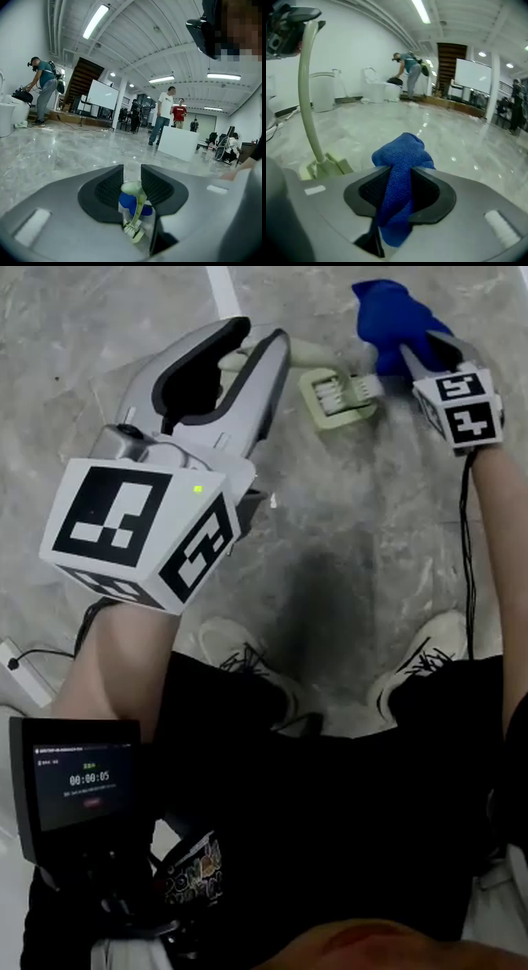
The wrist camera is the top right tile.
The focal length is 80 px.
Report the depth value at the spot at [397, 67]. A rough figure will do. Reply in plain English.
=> As far as I can tell, the spot at [397, 67] is 2.5 meters from the camera.
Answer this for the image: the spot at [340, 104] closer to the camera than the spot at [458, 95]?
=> yes
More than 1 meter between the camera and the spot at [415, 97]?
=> yes
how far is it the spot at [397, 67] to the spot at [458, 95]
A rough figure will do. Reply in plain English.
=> The estimated distance from the spot at [458, 95] to the spot at [397, 67] is 2.8 meters.
